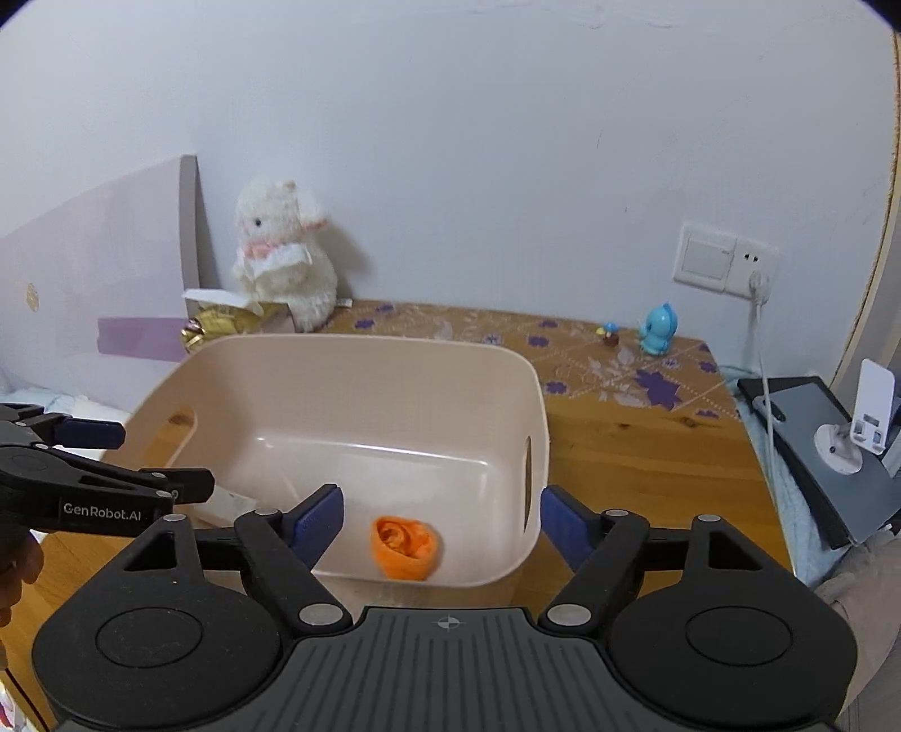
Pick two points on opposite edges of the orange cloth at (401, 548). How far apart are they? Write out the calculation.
Real size ≈ 5.0 cm
Edges: (370, 546), (439, 552)
Size in pixels = sqrt((439 - 370)^2 + (552 - 546)^2) = 69 px
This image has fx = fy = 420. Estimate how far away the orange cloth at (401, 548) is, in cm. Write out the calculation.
Depth = focal length * real size / size in pixels = 420 * 5.0 / 69 = 30.4 cm
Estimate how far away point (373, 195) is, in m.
0.561
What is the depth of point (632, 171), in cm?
46.2
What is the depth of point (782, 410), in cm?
47.5
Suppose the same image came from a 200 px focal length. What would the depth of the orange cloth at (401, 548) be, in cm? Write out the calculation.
Depth = focal length * real size / size in pixels = 200 * 5.0 / 69 = 14.5 cm
